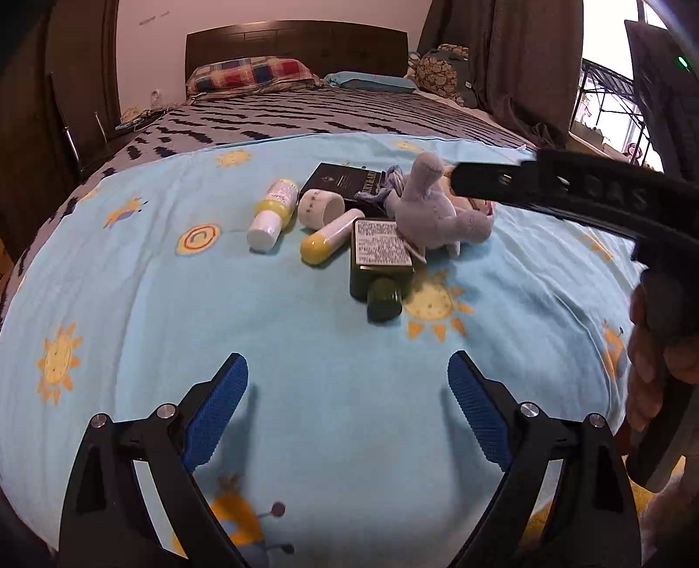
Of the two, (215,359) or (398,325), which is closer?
(215,359)

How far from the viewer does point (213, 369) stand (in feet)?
0.42

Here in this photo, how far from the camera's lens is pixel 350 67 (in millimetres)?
1350

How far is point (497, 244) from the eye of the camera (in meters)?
0.23

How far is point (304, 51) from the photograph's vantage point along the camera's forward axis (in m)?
1.20

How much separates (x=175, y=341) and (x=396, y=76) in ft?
6.72

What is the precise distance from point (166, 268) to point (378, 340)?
6.64 inches

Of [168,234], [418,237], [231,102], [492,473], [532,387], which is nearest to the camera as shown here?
[492,473]

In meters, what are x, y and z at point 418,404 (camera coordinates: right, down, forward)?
(0.035, 0.061, 0.124)

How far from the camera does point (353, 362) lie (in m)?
0.14

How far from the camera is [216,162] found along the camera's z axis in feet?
1.12

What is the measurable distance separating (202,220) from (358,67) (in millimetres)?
1792

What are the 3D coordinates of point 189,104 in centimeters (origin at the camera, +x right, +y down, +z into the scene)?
(-79.2, -88.4, 93.6)

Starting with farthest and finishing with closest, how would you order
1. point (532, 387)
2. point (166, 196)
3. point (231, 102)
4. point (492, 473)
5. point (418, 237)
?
point (231, 102) → point (166, 196) → point (418, 237) → point (532, 387) → point (492, 473)

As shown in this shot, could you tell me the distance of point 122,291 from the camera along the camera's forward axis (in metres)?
0.16

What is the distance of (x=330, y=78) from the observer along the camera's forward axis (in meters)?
1.22

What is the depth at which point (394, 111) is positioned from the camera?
722 mm

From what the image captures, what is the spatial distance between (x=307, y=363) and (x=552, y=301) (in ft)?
0.64

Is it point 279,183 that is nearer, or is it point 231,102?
point 279,183

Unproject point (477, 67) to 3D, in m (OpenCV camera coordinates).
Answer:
(0.742, -1.251, 1.049)

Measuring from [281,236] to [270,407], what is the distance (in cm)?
13.8

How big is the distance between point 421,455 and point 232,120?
2.736ft

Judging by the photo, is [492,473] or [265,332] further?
[265,332]
